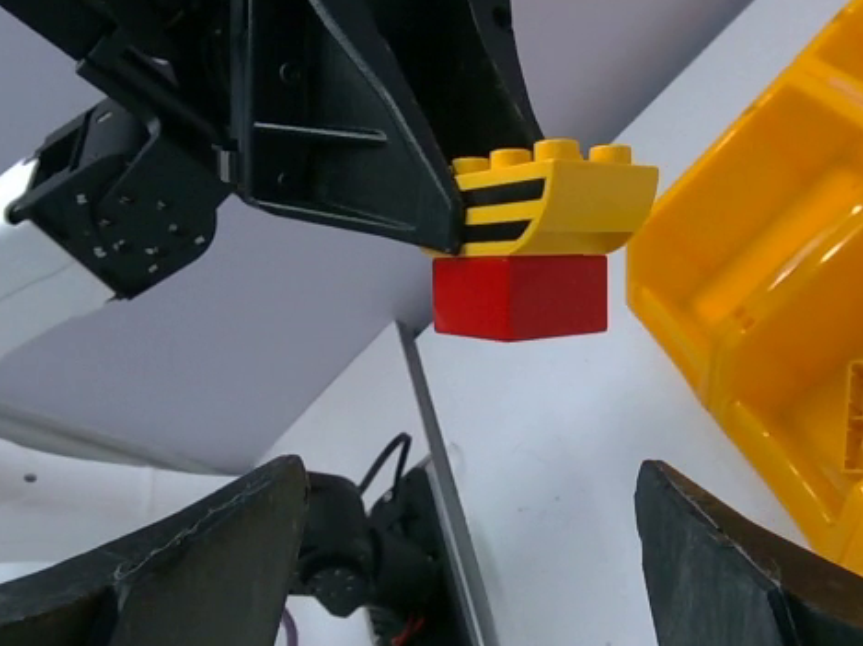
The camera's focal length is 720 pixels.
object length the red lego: 4.3 centimeters
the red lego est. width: 1.9 centimeters
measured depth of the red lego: 16.3 centimeters
